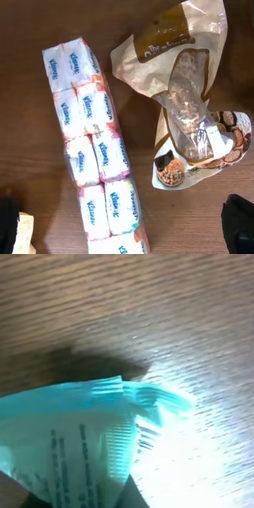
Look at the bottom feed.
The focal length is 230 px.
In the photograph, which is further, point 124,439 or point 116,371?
point 116,371

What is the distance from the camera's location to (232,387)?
12.7 cm

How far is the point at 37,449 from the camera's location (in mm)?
71

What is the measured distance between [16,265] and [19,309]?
0.64 inches

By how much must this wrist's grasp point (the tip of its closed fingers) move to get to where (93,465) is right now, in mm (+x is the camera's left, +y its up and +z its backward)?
(-7, 9, 24)

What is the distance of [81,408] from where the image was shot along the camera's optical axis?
0.081 m

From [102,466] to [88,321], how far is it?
0.189 ft

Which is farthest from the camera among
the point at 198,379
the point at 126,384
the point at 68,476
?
the point at 198,379

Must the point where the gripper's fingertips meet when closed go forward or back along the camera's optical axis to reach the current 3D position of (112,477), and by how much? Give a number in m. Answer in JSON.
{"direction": "back", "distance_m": 0.024}

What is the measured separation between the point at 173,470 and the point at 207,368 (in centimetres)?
5.7

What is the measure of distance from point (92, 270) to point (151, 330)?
36 mm

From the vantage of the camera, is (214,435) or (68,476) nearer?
(68,476)

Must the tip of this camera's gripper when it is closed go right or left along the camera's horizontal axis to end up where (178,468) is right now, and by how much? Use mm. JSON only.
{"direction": "right", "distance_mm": 44}

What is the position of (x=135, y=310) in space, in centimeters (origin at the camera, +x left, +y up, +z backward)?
(-0.3, 3.0, -10.1)

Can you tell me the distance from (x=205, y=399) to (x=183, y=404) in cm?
2.0

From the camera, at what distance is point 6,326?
85mm

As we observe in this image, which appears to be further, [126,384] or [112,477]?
[126,384]

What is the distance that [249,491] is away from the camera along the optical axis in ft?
0.494

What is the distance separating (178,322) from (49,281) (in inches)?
2.32

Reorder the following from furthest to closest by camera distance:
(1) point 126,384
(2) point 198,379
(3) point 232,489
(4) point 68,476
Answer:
(3) point 232,489
(2) point 198,379
(1) point 126,384
(4) point 68,476

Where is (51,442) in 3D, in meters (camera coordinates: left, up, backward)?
(0.024, -0.020, -0.071)

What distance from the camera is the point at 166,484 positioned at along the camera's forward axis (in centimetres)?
13.0

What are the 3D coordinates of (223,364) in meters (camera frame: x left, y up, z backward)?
(-0.046, 0.008, -0.122)

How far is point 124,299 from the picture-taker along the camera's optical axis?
9.8 cm

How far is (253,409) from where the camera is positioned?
13.5 cm

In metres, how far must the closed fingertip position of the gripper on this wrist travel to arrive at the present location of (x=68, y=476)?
0.026

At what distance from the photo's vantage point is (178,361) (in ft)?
0.373
